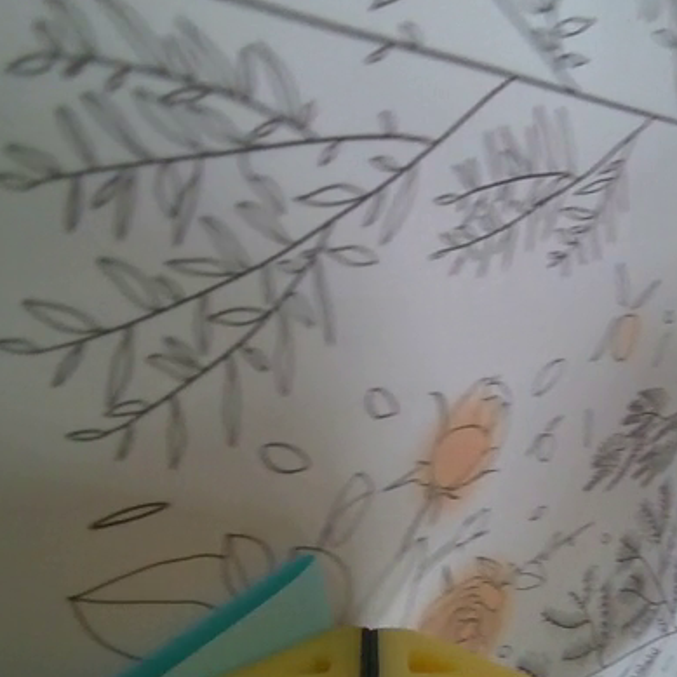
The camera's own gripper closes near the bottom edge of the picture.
* **claw alignment to the sheet at (493, 303):** Right 1.8 cm / up 4.3 cm
* **tool tip to the sheet at (493, 303) along axis:** 2.5 cm
